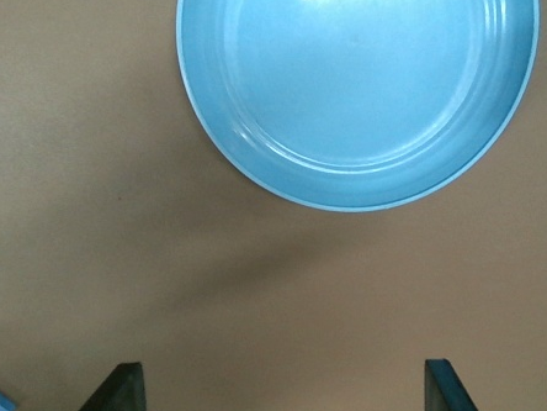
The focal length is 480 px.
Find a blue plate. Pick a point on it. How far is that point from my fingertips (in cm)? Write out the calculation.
Where the fingertips would meet: at (285, 367), depth ≈ 16.4 cm
Blue plate: at (359, 30), depth ≈ 27.8 cm
Forward = object depth - fingertip depth = 27.8 - 16.4 = 11.4 cm
Right of the fingertips ≈ 3.6 cm
Down from the fingertips ≈ -15.5 cm
Total distance = √(forward² + right² + down²) = √(11.4² + 3.6² + (-15.5)²) = 19.6 cm
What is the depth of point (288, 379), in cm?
37.4
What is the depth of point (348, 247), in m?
0.333
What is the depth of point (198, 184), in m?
0.315
